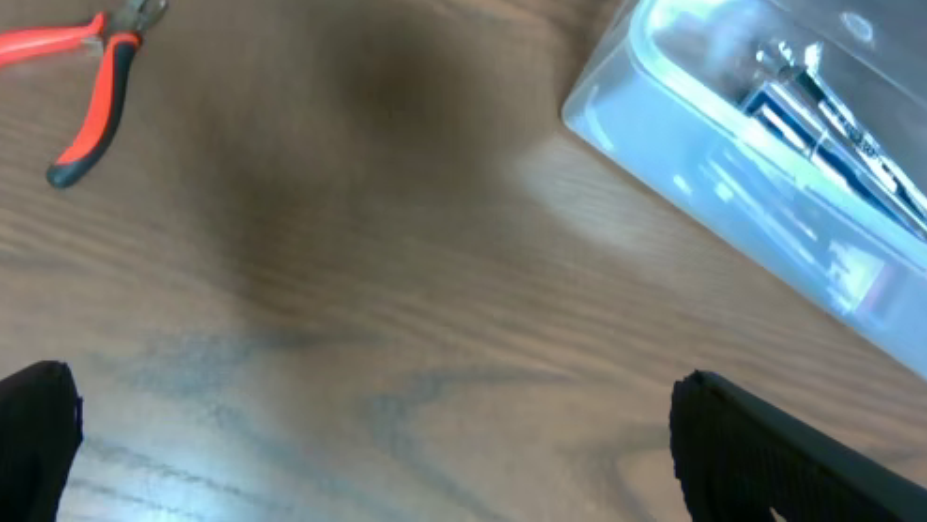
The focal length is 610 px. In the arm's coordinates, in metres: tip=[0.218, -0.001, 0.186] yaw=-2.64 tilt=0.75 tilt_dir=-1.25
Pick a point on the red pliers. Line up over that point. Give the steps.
Red pliers: at (113, 30)
Spot straight below the gripper: (302, 374)
Error right in the picture ≈ -0.103 m
Error up in the picture ≈ 0.165 m
Picture right, in the arm's axes = (cos(yaw), sin(yaw)) = (cos(-2.64), sin(-2.64)) = (-0.877, -0.481)
Picture up, in the arm's axes = (-sin(yaw), cos(yaw)) = (0.481, -0.877)
Move = error right · picture right + error up · picture up = -0.103 · (-0.877, -0.481) + 0.165 · (0.481, -0.877) = (0.170, -0.095) m
Goal = tip + move = (0.218, -0.001) + (0.170, -0.095) = (0.388, -0.096) m
Distance to move = √(0.170² + (-0.095)²) = 0.195 m
Lined up to begin with (within 0.02 m)? 0.195 ≥ 0.02, so no
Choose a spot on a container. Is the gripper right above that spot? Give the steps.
Container: at (772, 96)
Spot straight below the gripper: (302, 374)
Error right in the picture ≈ 0.268 m
Error up in the picture ≈ 0.158 m
Picture right, in the arm's axes = (cos(yaw), sin(yaw)) = (cos(-2.64), sin(-2.64)) = (-0.877, -0.481)
Picture up, in the arm's axes = (-sin(yaw), cos(yaw)) = (0.481, -0.877)
Move = error right · picture right + error up · picture up = 0.268 · (-0.877, -0.481) + 0.158 · (0.481, -0.877) = (-0.159, -0.267) m
Goal = tip + move = (0.218, -0.001) + (-0.159, -0.267) = (0.059, -0.268) m
Distance to move = √((-0.159)² + (-0.267)²) = 0.311 m
Lined up (within 0.02 m)? 0.311 ≥ 0.02, so no
